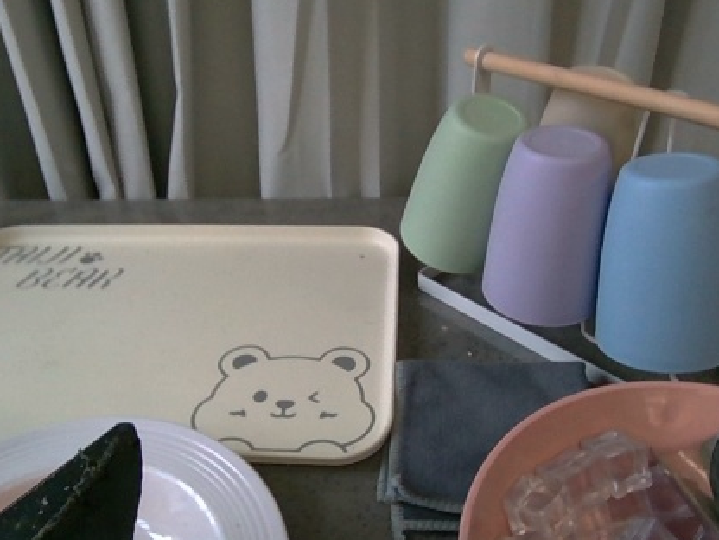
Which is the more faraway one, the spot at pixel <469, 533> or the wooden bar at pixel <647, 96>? the wooden bar at pixel <647, 96>
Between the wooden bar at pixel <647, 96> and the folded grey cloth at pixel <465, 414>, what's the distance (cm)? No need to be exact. 22 centimeters
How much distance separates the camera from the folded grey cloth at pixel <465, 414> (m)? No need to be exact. 0.41 meters
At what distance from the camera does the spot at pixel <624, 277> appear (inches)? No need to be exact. 14 inches
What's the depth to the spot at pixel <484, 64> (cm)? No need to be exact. 49 centimeters
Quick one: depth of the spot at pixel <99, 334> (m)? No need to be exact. 0.51 meters
